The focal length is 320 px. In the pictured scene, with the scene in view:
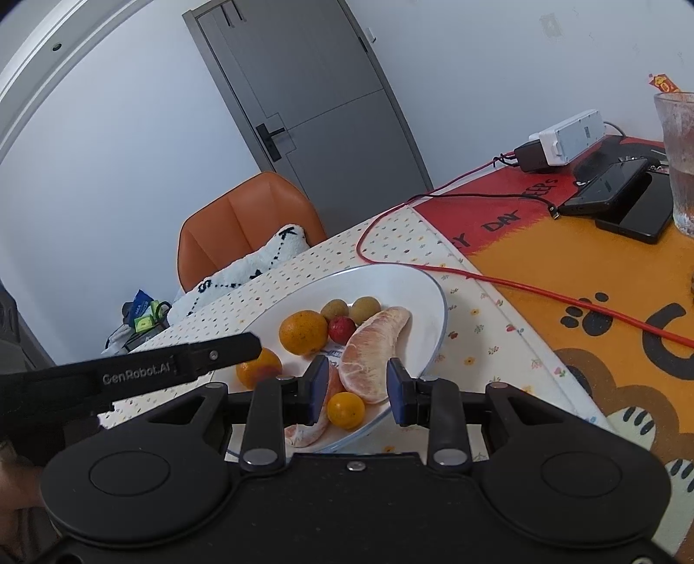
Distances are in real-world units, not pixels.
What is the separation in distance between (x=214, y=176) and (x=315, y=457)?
1.953m

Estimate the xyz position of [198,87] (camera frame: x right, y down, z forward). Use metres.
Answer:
(-0.916, -1.149, 1.447)

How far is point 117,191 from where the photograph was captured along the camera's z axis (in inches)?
62.50

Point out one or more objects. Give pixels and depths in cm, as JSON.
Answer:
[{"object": "pale segment", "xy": [375, 352], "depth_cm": 22.5}]

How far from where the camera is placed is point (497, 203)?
1.295ft

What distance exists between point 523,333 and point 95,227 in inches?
94.87

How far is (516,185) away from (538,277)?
9.35 inches

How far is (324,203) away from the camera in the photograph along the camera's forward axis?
6.114ft

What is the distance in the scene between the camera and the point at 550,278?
0.236m

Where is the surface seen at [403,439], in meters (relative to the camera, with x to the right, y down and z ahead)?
(0.028, 0.092, 0.178)

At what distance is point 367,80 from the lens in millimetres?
1592

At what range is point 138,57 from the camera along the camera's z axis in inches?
49.46

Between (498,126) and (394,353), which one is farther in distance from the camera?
(498,126)

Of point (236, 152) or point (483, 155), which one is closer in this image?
point (483, 155)

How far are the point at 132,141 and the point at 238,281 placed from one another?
1.496m

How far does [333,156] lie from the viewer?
5.766 feet

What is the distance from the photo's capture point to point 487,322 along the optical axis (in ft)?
0.729

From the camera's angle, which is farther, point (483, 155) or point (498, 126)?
point (483, 155)
